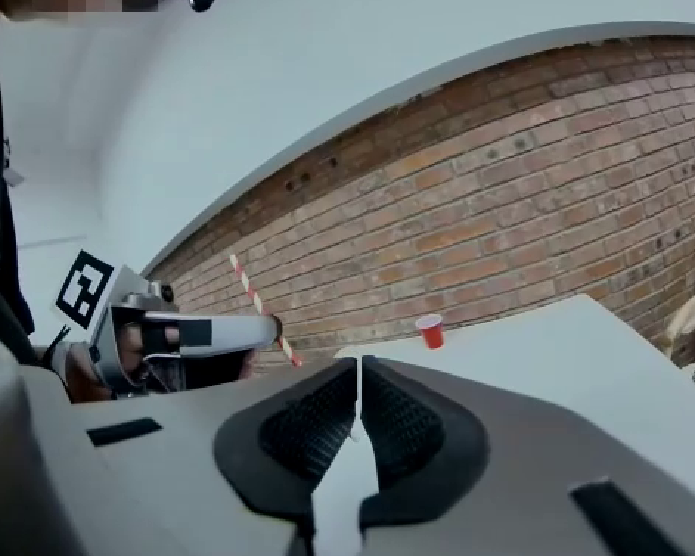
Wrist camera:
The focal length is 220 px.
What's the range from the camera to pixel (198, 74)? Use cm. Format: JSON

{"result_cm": 59.9}

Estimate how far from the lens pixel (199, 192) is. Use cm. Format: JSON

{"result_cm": 78.3}

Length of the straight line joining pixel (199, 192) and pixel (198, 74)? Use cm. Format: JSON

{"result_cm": 51.6}

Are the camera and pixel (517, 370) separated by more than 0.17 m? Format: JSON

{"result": true}

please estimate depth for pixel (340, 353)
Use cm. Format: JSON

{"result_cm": 83.0}

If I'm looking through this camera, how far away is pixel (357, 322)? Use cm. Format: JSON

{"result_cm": 81.5}

